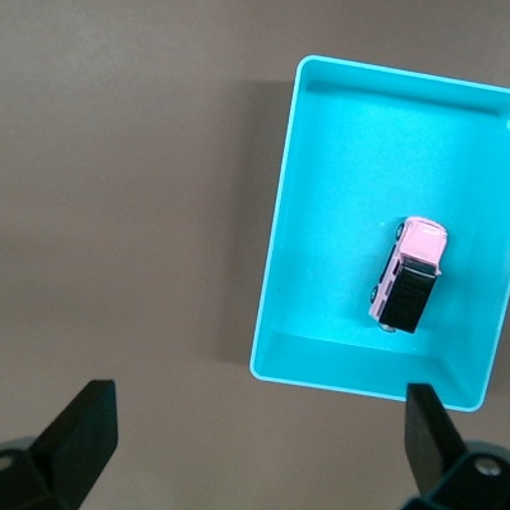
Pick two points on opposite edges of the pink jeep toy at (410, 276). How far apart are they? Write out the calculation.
Physical size ≈ 5.4 cm
Edges: (386, 266), (432, 285)
Apparent size = √((432 − 386)² + (285 − 266)²) = 50 px
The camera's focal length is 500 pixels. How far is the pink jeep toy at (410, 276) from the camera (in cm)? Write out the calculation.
Distance = focal length × physical size / apparent size = 500 × 5.4 / 50 = 54.0 cm
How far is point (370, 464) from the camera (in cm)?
62.2
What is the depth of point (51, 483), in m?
0.11
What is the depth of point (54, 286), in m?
0.59
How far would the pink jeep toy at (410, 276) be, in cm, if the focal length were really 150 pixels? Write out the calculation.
Distance = focal length × physical size / apparent size = 150 × 5.4 / 50 = 16.2 cm
